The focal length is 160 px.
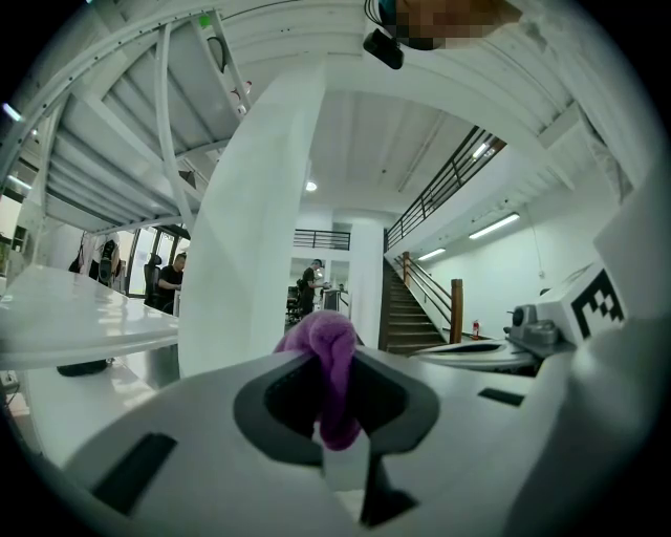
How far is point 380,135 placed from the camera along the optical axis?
352.7 cm

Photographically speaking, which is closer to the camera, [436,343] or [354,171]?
[436,343]

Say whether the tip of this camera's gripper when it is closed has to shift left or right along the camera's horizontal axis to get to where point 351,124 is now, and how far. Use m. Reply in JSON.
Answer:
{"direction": "right", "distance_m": 0.470}

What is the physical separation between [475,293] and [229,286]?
170.03 inches

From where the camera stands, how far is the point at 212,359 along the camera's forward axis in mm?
280

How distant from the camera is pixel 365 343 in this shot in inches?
97.36

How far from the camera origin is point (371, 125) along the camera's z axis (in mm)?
3266

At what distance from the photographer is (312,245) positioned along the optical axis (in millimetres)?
5845

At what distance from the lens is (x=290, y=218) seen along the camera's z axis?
0.53 metres

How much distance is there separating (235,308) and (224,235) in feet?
0.56

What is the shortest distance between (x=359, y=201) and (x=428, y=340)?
525.0 centimetres

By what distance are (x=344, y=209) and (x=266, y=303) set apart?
6148 millimetres

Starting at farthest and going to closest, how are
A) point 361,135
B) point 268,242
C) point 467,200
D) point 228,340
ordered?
point 361,135
point 467,200
point 268,242
point 228,340

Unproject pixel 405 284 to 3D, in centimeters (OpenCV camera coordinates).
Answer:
(185.3, 42.3, 388.5)

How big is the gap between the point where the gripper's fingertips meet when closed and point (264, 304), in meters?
0.32

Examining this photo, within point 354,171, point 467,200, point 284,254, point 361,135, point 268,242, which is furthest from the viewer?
point 354,171

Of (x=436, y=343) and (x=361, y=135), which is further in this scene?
(x=361, y=135)

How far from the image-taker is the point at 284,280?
515 mm

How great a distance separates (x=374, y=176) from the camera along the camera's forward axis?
511.3 centimetres

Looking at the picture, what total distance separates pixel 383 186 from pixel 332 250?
3170 millimetres

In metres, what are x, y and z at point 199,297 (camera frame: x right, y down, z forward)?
(-0.311, 0.067, 0.301)

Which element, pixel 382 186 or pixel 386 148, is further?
pixel 382 186

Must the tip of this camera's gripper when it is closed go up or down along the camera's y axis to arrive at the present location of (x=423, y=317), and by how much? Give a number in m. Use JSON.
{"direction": "down", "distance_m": 0.933}

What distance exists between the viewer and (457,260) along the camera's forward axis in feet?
11.37

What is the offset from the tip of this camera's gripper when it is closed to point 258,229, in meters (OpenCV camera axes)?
(-0.176, -0.142, 0.220)

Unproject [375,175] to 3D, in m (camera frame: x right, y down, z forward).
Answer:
(1.498, -3.305, 5.061)

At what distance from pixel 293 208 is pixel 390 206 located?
6.22m
